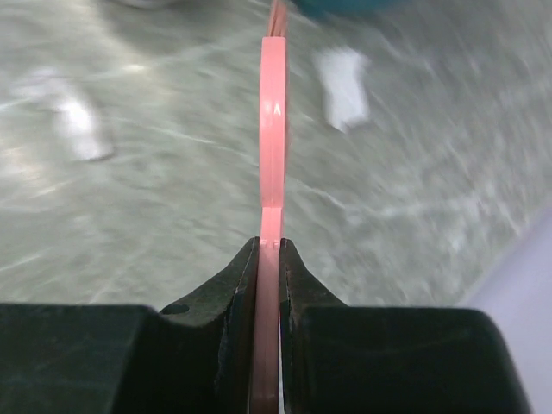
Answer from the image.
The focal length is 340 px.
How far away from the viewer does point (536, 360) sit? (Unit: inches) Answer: That's 13.8 in.
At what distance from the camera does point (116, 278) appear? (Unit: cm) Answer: It's roughly 31.0 cm from the lens.
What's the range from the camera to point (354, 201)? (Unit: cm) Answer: Its depth is about 37.1 cm.
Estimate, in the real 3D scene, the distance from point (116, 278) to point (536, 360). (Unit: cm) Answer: About 43.0 cm, straight-line.
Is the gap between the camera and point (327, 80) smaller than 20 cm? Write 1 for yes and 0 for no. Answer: 0
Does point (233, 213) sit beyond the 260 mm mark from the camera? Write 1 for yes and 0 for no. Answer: 1
